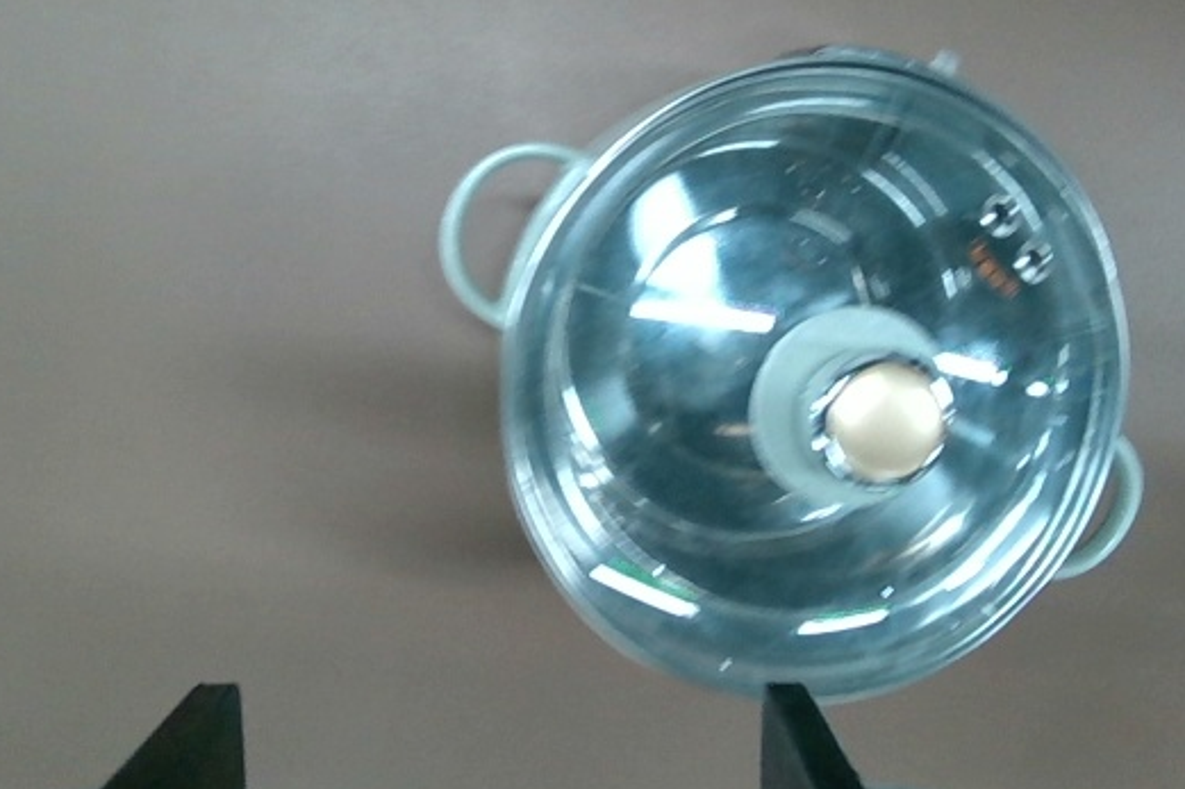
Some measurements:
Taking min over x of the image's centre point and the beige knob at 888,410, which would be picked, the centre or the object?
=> the centre
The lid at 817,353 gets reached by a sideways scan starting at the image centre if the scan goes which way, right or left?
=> right
